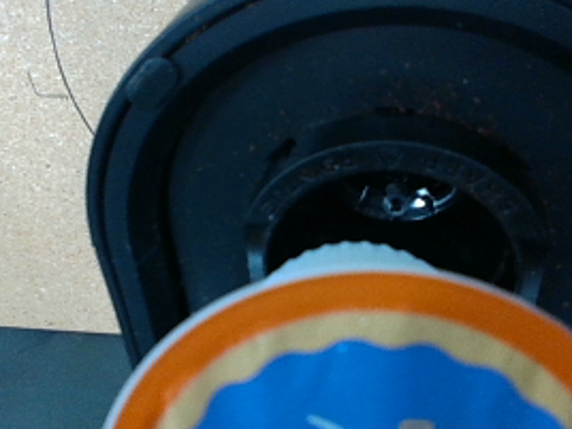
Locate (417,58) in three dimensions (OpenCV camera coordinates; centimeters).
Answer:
(2.2, -2.6, 10.7)

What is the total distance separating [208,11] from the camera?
0.332 feet

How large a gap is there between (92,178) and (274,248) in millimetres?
38

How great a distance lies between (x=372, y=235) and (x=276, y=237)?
0.042 meters

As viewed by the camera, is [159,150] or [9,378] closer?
[159,150]

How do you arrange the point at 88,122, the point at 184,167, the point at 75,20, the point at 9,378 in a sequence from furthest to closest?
the point at 9,378, the point at 88,122, the point at 75,20, the point at 184,167

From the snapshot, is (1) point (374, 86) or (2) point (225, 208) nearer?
(1) point (374, 86)

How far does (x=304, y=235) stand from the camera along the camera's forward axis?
0.155 m

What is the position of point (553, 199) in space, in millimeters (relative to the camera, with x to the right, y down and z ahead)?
(49, -3, 119)

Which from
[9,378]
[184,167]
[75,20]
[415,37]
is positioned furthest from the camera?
[9,378]

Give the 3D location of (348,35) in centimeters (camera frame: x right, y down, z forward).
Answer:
(1.0, -2.9, 10.6)

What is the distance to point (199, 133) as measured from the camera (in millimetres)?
124

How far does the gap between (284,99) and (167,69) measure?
2.2 centimetres

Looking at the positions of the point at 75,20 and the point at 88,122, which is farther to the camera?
the point at 88,122

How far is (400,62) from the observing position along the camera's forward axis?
10.9 centimetres

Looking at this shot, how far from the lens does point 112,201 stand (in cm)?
12.6

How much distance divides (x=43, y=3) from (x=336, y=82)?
1.146 feet

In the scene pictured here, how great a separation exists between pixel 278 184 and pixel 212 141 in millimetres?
17

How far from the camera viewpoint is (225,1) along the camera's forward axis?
0.100m

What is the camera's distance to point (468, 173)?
0.359ft

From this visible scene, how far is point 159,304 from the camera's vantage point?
0.477 ft

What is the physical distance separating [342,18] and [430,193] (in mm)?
74

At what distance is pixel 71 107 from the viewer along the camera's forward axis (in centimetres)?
44.9
